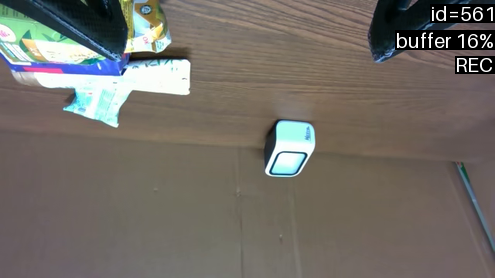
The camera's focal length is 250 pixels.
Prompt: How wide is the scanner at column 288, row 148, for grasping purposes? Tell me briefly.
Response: Just about 4.5 inches.

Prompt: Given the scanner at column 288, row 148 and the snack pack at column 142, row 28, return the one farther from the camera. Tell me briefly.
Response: The scanner is farther.

